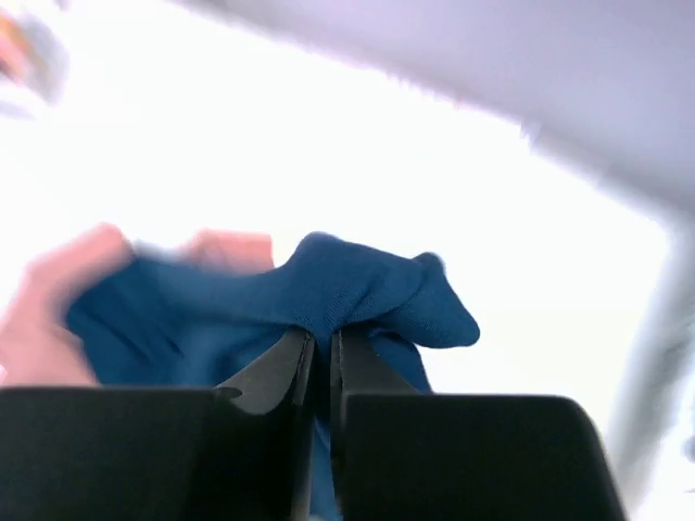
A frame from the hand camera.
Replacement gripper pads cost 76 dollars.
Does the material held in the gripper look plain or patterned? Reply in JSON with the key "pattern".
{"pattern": "plain"}
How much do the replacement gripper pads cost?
The replacement gripper pads cost 76 dollars.
camera to the spot at [443, 87] longer than camera to the navy cloth at [358, 287]?
yes
camera to the spot at [23, 358] distance pls
(Unit: centimeters) Round it.
37
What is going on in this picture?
A black two-jawed gripper is holding a bunched-up dark blue cloth, with blurry pink material beside it and a white surface behind.
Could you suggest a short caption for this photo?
A dark gripper pinches a piece of blue fabric above a bright white surface.
